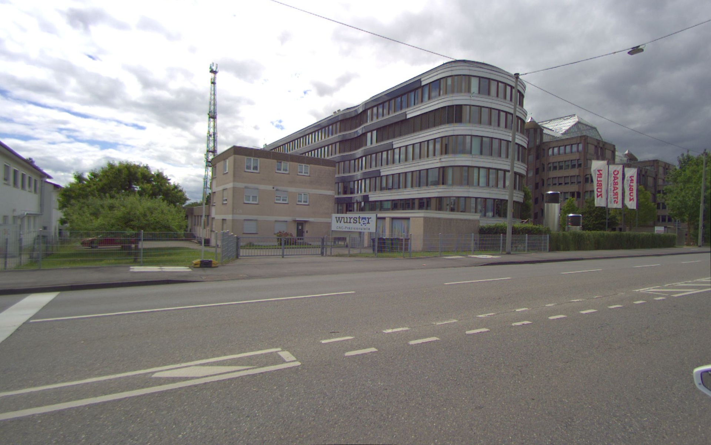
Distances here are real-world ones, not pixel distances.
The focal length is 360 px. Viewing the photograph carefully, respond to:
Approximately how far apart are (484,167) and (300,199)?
2223cm

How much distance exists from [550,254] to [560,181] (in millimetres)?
61771

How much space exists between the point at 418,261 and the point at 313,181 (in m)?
25.4

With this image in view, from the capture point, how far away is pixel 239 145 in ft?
113

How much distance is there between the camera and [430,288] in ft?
29.8

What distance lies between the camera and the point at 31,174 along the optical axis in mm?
34785

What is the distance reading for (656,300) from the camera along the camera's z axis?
25.4 ft

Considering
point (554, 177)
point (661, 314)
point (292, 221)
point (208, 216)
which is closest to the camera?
point (661, 314)

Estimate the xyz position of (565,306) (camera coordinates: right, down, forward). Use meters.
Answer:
(4.00, 1.51, 7.05)

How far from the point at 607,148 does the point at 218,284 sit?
89363mm

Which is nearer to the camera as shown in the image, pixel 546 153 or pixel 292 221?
pixel 292 221

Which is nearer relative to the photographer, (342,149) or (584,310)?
(584,310)

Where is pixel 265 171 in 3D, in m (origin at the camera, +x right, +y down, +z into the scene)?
(-9.17, -5.06, 36.09)

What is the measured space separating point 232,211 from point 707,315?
33.2 metres

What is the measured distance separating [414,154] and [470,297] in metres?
42.0

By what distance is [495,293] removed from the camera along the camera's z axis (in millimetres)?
8355

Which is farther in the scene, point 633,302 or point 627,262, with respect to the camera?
point 627,262

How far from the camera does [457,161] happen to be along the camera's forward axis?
4255 cm

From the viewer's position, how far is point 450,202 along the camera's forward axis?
43.3m

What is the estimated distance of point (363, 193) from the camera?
2227 inches

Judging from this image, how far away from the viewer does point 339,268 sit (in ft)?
41.8

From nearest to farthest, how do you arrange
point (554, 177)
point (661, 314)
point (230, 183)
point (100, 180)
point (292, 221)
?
point (661, 314) < point (100, 180) < point (230, 183) < point (292, 221) < point (554, 177)

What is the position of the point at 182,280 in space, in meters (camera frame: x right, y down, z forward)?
(-4.69, 1.40, 9.71)
